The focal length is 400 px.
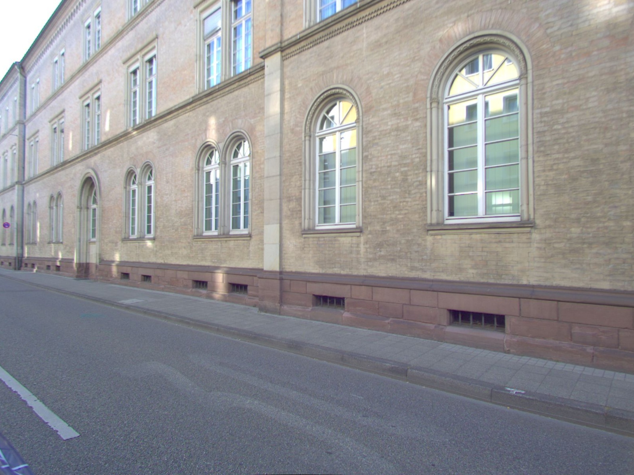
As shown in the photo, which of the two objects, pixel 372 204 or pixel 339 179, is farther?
pixel 339 179

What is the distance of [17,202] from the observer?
26.6 metres

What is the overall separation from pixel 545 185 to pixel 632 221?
1.03 m

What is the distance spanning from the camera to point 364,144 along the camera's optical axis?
7.44 metres

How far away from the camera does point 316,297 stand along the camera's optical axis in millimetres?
8138

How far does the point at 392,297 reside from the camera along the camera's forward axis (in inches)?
270

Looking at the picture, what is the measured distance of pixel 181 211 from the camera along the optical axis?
487 inches

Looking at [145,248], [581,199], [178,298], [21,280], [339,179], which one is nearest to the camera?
[581,199]

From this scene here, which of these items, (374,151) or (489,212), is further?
(374,151)

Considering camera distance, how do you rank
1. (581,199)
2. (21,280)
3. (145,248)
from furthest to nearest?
1. (21,280)
2. (145,248)
3. (581,199)

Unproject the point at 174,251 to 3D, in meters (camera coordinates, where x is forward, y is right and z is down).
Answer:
(12.66, -4.62, 0.43)

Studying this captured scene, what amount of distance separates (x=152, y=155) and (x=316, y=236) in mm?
8691

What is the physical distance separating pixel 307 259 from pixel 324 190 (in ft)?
4.92

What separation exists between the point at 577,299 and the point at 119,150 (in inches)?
638

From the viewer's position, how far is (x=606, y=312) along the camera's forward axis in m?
4.92

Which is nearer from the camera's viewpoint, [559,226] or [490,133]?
[559,226]

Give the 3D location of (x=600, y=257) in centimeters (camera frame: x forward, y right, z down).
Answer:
(505, 352, 24)

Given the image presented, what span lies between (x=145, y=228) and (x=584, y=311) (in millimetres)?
13685

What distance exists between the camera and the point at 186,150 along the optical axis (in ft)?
40.4

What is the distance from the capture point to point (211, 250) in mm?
11215

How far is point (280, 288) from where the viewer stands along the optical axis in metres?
8.63

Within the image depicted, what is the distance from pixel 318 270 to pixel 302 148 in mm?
2571

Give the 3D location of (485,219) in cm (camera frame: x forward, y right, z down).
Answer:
(616, 257, -27)
